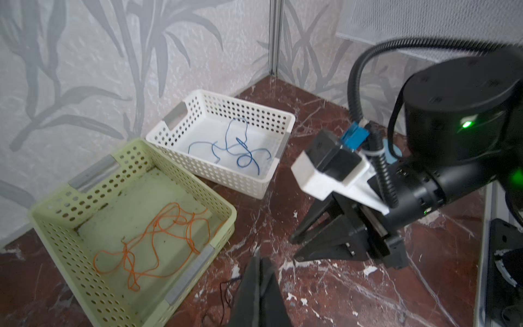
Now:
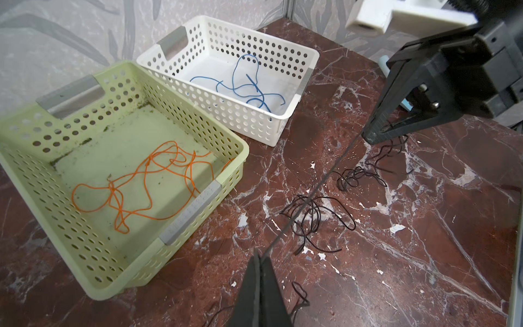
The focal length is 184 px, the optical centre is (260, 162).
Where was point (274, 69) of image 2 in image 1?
[261, 127]
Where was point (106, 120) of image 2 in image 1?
[120, 186]
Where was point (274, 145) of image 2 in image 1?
[261, 197]
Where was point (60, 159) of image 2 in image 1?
[82, 225]
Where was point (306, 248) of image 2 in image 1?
[290, 295]
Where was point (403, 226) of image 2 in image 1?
[375, 268]
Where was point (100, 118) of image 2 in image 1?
[116, 185]
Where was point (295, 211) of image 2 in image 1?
[281, 259]
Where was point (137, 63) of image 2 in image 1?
[146, 140]
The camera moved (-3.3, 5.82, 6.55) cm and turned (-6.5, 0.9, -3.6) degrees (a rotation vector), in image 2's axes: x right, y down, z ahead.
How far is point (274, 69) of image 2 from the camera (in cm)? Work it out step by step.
In image 1: (261, 127)
Lens distortion: small, but non-square pixels can throw off triangulation
Depth by eye ≈ 44.5 cm
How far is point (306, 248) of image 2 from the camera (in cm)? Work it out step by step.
In image 1: (290, 295)
Lens distortion: small, but non-square pixels can throw off triangulation
Depth by eye ≈ 26.8 cm
